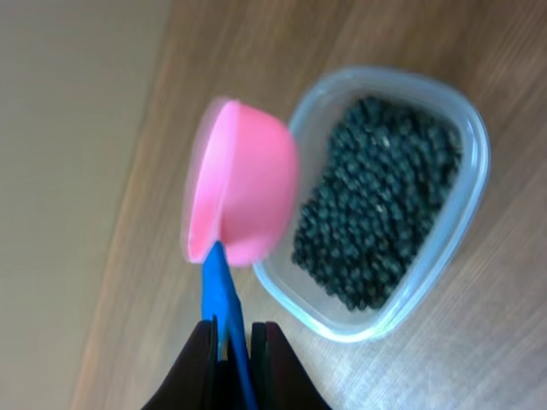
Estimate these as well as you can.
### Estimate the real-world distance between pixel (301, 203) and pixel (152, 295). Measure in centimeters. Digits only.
28.9

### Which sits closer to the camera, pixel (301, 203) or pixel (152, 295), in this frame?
pixel (301, 203)

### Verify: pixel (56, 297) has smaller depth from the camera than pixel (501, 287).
nope

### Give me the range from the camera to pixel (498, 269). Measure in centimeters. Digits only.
24.1

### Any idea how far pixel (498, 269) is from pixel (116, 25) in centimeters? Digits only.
44.4

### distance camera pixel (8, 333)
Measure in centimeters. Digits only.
48.9

